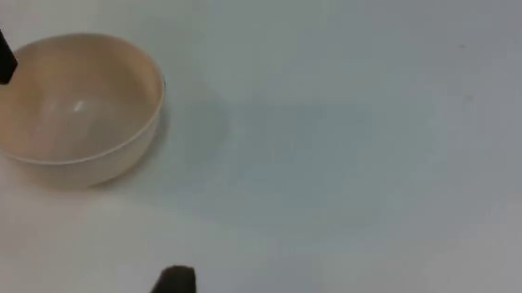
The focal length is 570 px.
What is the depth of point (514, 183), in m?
0.474
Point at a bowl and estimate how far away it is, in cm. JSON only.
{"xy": [75, 117], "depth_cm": 52.4}
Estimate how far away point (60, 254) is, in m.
0.435
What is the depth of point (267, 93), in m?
0.545
